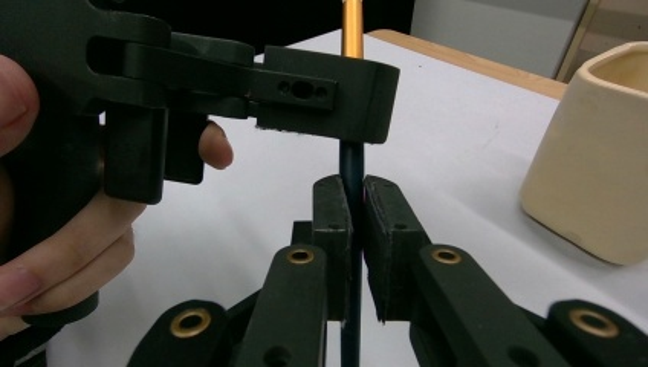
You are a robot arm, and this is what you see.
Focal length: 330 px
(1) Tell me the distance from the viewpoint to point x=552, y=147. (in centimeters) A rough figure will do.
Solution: 21 cm.
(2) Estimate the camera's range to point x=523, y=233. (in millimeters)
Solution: 234 mm.
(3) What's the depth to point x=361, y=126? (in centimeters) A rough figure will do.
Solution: 9 cm.
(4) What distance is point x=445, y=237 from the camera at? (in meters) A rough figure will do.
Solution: 0.24 m.
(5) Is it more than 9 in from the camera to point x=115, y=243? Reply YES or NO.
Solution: NO.
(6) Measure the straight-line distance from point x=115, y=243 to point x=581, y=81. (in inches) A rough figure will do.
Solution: 10 in.
